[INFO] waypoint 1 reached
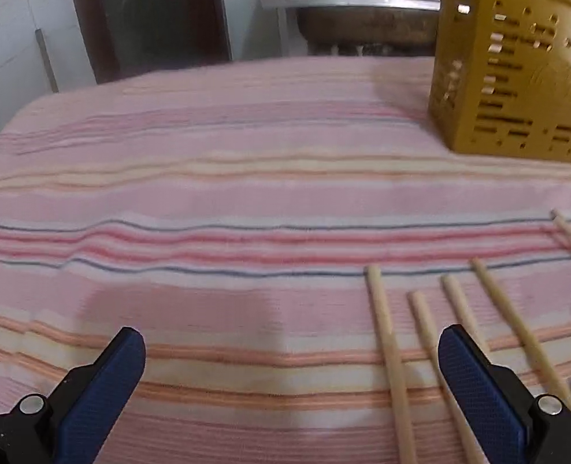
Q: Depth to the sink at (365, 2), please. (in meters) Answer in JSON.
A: {"estimate_m": 0.760}
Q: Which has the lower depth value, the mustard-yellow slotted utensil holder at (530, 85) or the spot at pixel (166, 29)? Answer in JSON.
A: {"estimate": "mustard-yellow slotted utensil holder at (530, 85)"}
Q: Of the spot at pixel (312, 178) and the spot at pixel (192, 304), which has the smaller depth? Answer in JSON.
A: {"estimate": "spot at pixel (192, 304)"}
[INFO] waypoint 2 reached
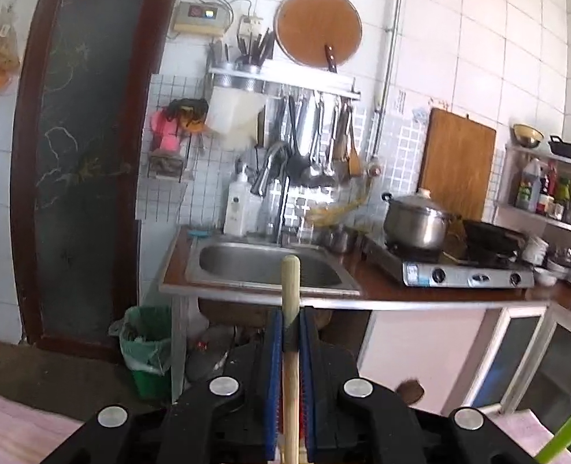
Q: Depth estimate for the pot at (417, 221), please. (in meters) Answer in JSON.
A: {"estimate_m": 1.162}
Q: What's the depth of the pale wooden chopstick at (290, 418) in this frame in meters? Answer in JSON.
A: {"estimate_m": 0.106}
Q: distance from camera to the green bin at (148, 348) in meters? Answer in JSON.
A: {"estimate_m": 1.122}
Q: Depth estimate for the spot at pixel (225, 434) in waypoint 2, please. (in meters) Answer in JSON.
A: {"estimate_m": 0.065}
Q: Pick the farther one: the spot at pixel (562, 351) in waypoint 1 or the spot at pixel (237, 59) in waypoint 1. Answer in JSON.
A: {"estimate": "spot at pixel (237, 59) in waypoint 1"}
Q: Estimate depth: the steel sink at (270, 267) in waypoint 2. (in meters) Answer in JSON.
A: {"estimate_m": 1.149}
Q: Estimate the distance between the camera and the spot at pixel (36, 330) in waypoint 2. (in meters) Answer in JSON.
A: {"estimate_m": 1.432}
